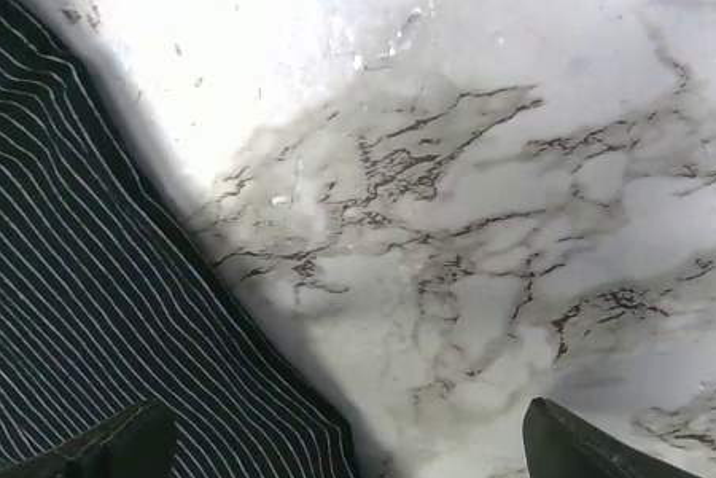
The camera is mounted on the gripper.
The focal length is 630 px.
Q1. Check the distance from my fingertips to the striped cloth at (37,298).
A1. 9.9 centimetres

